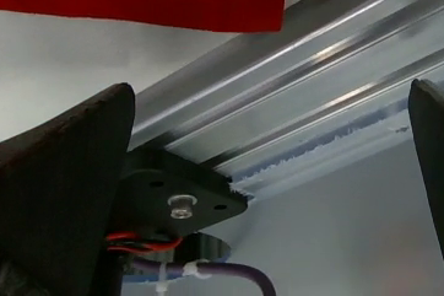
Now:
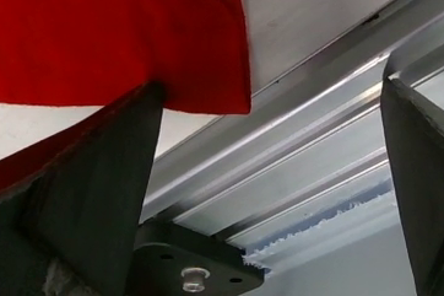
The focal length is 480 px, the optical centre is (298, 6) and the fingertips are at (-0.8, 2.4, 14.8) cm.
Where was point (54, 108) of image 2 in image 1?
[65, 18]
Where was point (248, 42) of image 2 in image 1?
out of view
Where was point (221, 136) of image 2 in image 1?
[220, 66]
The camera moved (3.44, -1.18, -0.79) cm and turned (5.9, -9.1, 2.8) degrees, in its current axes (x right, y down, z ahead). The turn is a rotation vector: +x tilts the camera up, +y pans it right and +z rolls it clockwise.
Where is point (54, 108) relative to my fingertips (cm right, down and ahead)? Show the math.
Same point in image 1: (65, 18)
Lens distortion: small
Without the rotation = (65, 18) rotated by (-5.9, 9.1, -2.8) degrees = (154, 75)
Disparity in x = 154 - 54 = 100 px
Pixels from centre = 154 - 298 = -144 px
Depth = (focal length * move right - pixels from centre * move ahead) / disparity = (480 * 3.44 - (-144) * (-0.79)) / 100 = (1651.2 - 113.76) / 100 = 1537.44 / 100 = 15.4 cm
Right of the camera = (x - centre x) * depth / focal length = (54 - 298) * 15.4 / 480 = -7.8 cm
Down from the camera = (y - centre y) * depth / focal length = (108 - 6) * 15.4 / 480 = 3.3 cm
Offset = (right, down, depth) - fingertips = (-7.8, 3.3, 15.4) - (-0.8, 2.4, 14.8) = (-7.0, 0.9, 0.6) cm
Between the fingers? no
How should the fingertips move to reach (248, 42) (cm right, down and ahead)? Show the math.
Same point in image 1: out of view, so can't triangulate
Estimated depth: about 14.0 cm
Right of the camera = (x - centre x) * depth / focal length = (248 - 298) * 14.0 / 480 = -1.5 cm
Down from the camera = (y - centre y) * depth / focal length = (42 - 6) * 14.0 / 480 = 1.1 cm
Offset = (right, down, depth) - fingertips = (-1.5, 1.1, 14.0) - (-0.8, 2.4, 14.8) = (-0.7, -1.3, -0.8) cm
Between the fingers? maybe
